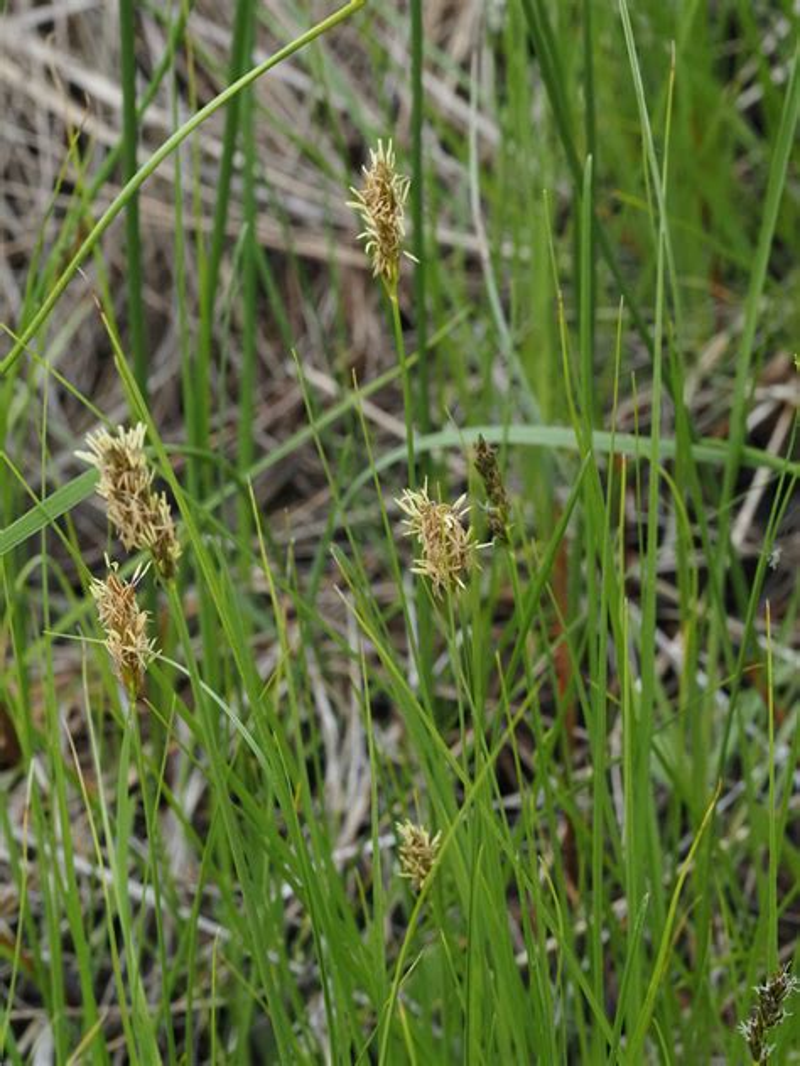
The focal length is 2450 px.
Query: depth from camera for the slender green stem @ (405, 387)
Answer in a sentence.
Result: The z-distance from the camera to the slender green stem @ (405, 387) is 38 cm.
